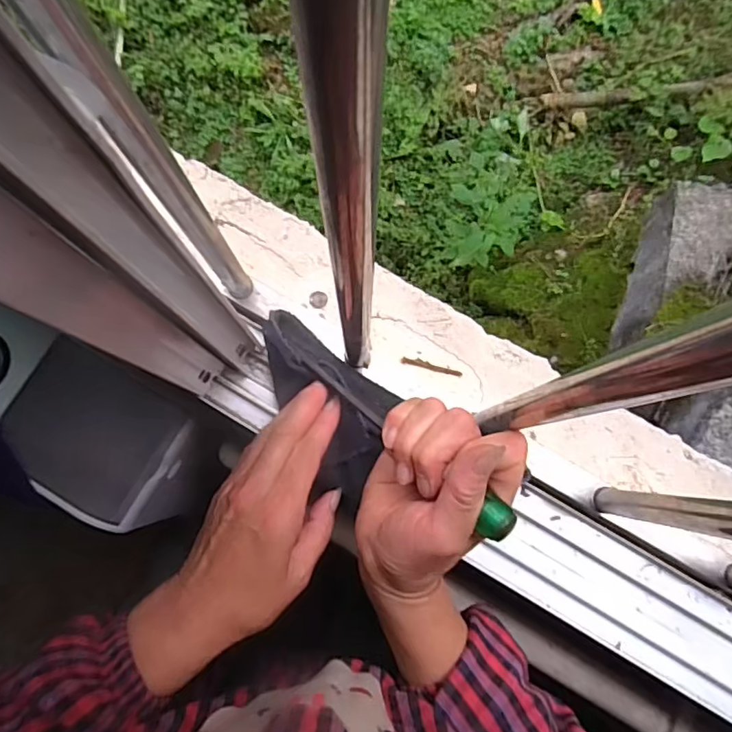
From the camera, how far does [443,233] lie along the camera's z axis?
2694 millimetres

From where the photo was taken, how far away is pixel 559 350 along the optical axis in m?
2.274

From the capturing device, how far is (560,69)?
2495 mm

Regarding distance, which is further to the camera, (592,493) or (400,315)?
(400,315)

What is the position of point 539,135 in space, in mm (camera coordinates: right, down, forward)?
(817, -1086, 2517)

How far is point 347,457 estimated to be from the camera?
1.278 feet

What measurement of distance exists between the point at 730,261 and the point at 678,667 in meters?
1.797

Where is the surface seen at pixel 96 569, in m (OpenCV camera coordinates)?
(-0.650, 0.490, 1.325)

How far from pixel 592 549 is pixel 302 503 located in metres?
0.227

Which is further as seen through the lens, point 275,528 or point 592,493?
point 592,493

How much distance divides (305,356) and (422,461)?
128 mm

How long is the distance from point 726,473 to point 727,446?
114.5 cm

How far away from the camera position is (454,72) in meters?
2.578

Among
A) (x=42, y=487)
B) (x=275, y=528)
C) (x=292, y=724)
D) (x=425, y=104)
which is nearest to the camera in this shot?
(x=292, y=724)

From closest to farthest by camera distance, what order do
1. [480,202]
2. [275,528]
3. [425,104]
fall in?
[275,528], [480,202], [425,104]

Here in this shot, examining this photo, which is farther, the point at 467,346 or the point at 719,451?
the point at 719,451

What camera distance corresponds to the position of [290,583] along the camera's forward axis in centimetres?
34.2

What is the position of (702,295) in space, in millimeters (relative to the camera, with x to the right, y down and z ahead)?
(1084, -228, 1734)

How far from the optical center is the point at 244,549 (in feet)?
1.076

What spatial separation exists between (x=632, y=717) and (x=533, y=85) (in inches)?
106.93

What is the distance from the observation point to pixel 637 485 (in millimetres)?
438

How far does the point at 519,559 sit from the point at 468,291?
2283 millimetres

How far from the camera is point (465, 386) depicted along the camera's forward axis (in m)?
0.449
